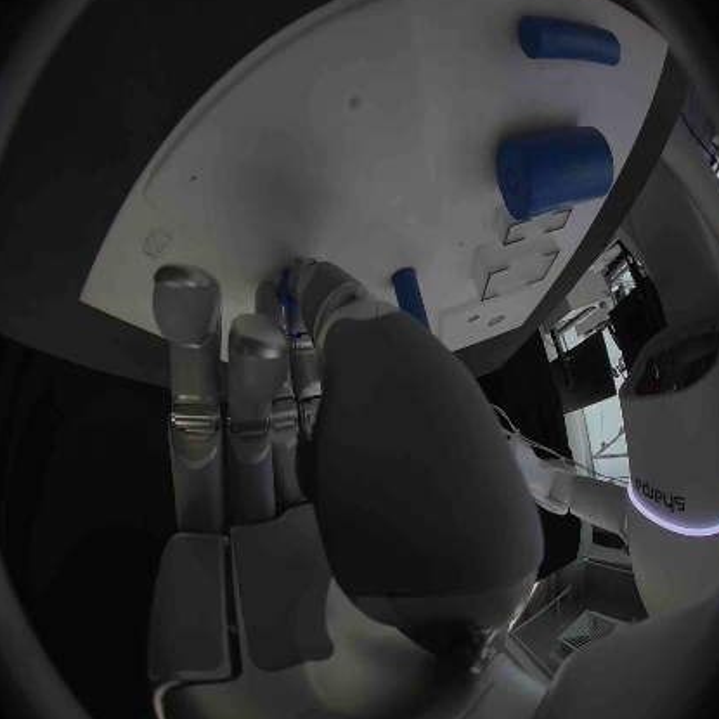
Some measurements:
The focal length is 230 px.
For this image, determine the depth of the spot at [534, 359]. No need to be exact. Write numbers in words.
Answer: one hundred thirty-eight centimetres
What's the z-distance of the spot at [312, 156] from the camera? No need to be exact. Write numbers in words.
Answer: seven centimetres
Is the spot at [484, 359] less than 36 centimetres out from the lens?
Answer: no
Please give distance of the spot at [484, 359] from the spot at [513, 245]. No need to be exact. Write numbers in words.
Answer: forty-four centimetres
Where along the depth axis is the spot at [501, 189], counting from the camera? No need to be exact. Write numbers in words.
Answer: ten centimetres
